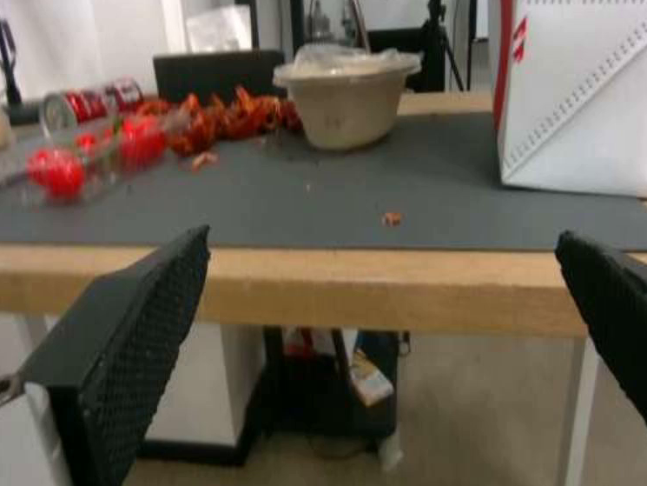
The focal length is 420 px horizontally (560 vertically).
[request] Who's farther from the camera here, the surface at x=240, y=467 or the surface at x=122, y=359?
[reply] the surface at x=240, y=467
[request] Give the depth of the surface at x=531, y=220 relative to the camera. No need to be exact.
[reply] 252 millimetres
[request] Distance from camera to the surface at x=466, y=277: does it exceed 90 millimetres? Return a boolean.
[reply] true
